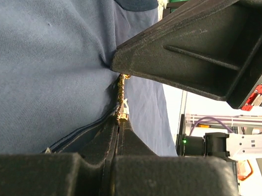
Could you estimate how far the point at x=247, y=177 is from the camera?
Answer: 199.2 centimeters
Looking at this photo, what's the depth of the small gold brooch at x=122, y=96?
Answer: 14.0 centimeters
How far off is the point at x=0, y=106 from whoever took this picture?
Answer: 7.0 centimeters
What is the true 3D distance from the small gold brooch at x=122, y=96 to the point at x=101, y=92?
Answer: 1.6 centimeters
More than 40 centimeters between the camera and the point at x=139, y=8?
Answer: Nope
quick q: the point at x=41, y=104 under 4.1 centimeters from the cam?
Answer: Nope
